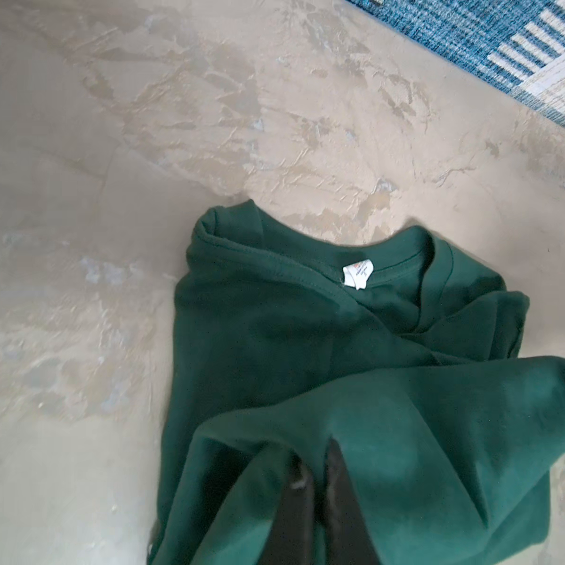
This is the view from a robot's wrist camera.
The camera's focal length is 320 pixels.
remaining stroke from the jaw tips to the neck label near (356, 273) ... 0.15 m
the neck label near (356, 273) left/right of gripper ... right
